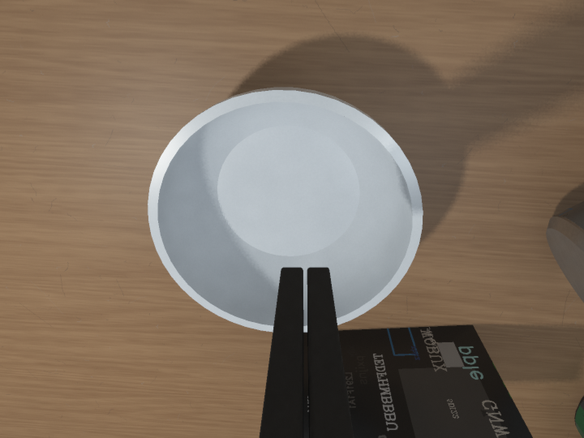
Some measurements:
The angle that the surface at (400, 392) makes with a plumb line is 0 degrees.
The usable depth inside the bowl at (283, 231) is 3.4 cm.
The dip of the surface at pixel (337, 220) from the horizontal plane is 0 degrees.
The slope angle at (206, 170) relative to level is 43 degrees.
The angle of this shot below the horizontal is 62 degrees.
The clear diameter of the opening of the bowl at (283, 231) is 10.2 cm.
